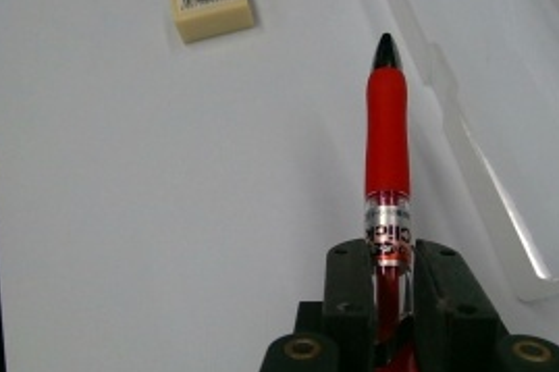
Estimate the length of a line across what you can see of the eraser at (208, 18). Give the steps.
True span: about 3.2 cm
Edge pixels: (175, 18), (252, 18)
Span in pixels = 252 - 175 = 77 px
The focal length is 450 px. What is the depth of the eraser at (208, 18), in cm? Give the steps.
Depth = focal length * true span / span in pixels = 450 * 3.2 / 77 = 18.7 cm
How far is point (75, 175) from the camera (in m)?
0.172
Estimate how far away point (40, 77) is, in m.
0.196
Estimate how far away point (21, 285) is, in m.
0.154
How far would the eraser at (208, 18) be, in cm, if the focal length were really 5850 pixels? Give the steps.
Depth = focal length * true span / span in pixels = 5850 * 3.2 / 77 = 243.1 cm
